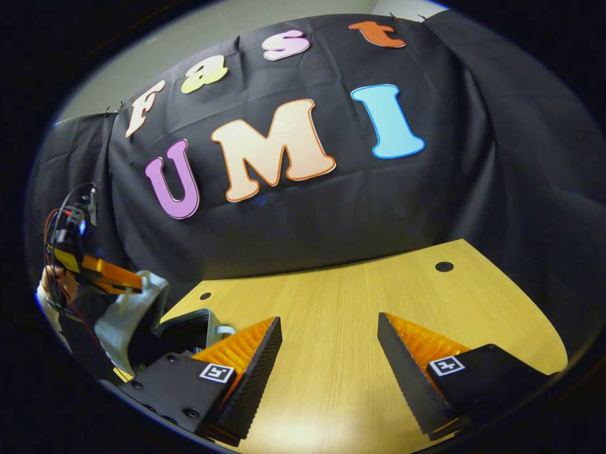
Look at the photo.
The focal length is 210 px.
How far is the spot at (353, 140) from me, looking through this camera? About 552 mm.
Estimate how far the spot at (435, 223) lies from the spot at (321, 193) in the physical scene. Approximately 407 mm.
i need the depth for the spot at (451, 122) Depth: 466 mm.
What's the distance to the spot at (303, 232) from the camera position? 648 mm or so.
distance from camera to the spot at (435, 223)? Approximately 577 mm.
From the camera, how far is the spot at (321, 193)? The spot at (321, 193) sits about 599 mm away.
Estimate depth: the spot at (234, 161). The depth is 611 mm.
